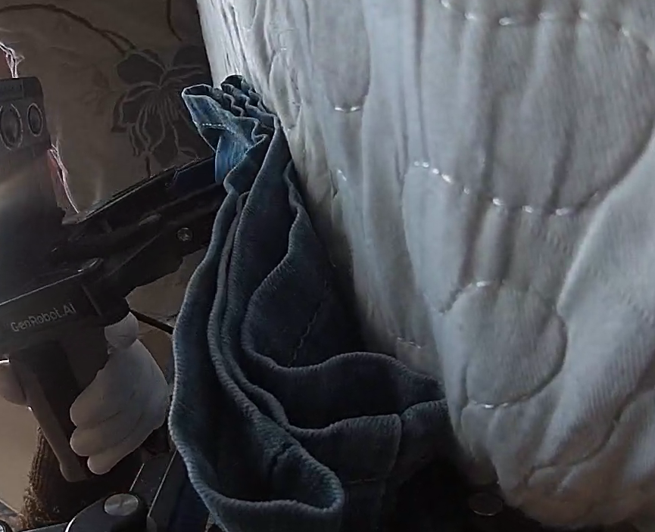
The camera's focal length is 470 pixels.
Operator: Which is farther from the spot the photo was taken from, point 86,46 or point 109,187?
Robot: Point 109,187.
Operator: Please identify which of point 173,14 and point 73,404 is nearest the camera.
Robot: Point 73,404.
Operator: Report the depth value at point 70,165. [centimeters]
Robot: 53.7 cm.
Operator: Depth to point 69,132, please. [centimeters]
Robot: 50.5 cm.
Operator: what is distance of point 186,70 to the camera
[centimeters]
Robot: 50.6 cm.
Operator: What's the as-the-crow-flies distance from point 173,14 to point 86,46 in centimeters?
Robot: 10.6 cm.
Operator: how far is it point 73,404 to point 109,187
[centimeters]
Robot: 42.7 cm.
